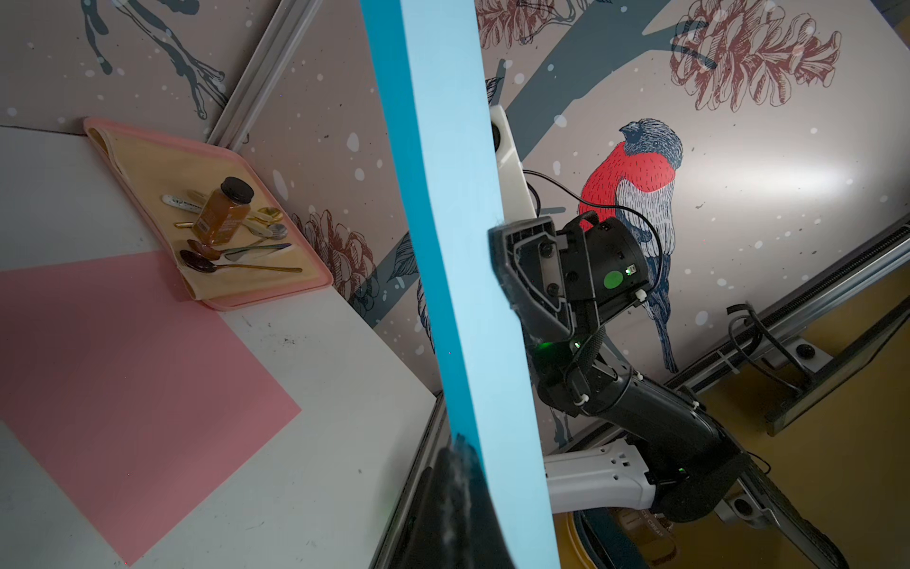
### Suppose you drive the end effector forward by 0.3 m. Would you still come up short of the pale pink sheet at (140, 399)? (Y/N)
N

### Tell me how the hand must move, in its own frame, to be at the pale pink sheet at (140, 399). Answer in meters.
Left: 0.328 m, down: 0.170 m, forward: 0.182 m

